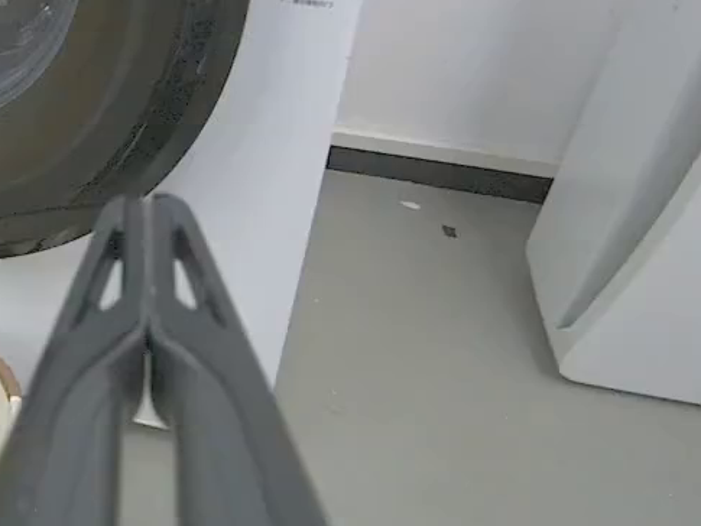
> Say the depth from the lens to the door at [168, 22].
about 0.361 m
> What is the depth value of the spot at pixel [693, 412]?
about 0.870 m
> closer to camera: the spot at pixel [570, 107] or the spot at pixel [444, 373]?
the spot at pixel [444, 373]
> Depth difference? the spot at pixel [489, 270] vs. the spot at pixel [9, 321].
about 0.416 m
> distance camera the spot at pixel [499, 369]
about 0.855 m
